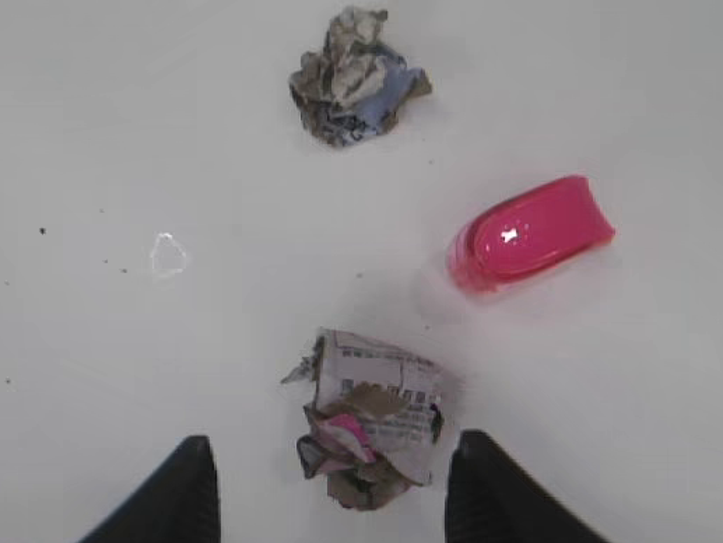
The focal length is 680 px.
To point right at the paper at (351, 87), I need to shift 0.01 m to the right and 0.05 m up.
To point right at the pink sharpener, I need to shift 0.05 m to the right and 0.03 m up.
